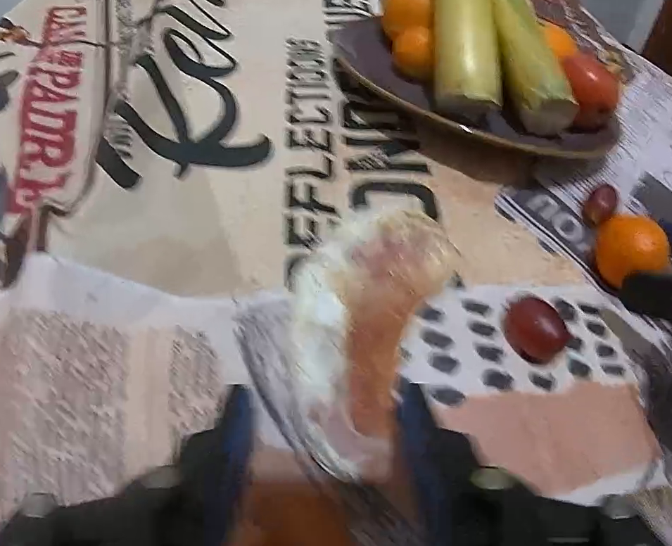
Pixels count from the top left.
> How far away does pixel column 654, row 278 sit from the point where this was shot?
13.2 centimeters
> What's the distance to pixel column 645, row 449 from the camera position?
12.4 centimeters
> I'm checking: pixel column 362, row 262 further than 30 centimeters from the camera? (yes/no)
No
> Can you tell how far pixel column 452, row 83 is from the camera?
19.4 centimeters
